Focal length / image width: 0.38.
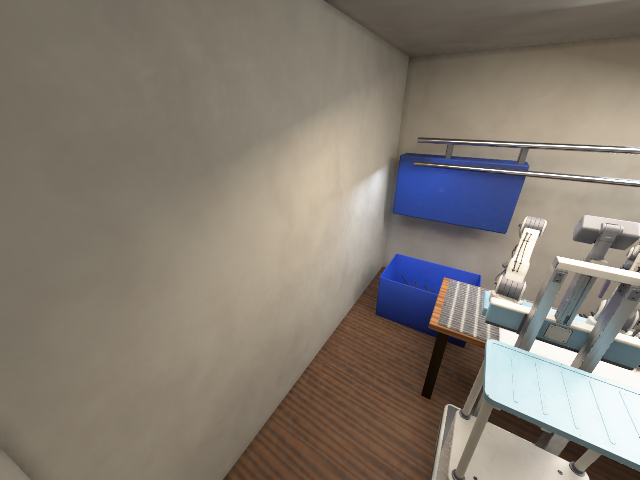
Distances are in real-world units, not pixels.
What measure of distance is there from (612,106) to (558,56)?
23.51 inches

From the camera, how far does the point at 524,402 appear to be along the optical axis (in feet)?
2.878

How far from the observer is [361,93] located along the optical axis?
78.45 inches

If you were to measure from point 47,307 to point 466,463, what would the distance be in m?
1.548

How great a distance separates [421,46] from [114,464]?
10.864 ft

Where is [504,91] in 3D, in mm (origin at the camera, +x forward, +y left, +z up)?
(2444, -1725, 1389)

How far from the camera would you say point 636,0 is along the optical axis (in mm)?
1359

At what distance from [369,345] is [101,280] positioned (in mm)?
2255

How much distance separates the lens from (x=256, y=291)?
1.454m

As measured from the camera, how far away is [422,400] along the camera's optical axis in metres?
2.040

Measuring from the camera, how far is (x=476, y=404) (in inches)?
53.46

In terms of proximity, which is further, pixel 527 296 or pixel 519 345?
pixel 527 296

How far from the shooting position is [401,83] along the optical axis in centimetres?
271.6

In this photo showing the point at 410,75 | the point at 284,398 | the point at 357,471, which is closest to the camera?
the point at 357,471

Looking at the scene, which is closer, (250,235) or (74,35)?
(74,35)

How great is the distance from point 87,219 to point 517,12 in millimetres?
2347

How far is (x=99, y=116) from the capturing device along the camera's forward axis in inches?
27.75

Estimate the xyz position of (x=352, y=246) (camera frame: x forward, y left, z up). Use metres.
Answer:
(2.583, -0.321, -0.064)

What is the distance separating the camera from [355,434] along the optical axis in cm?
182.1

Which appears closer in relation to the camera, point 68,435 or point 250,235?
point 68,435

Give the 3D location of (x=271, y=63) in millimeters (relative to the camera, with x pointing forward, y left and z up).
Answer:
(1172, 218, 792)

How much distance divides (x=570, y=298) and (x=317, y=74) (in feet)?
5.257

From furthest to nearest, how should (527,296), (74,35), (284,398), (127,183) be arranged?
1. (527,296)
2. (284,398)
3. (127,183)
4. (74,35)
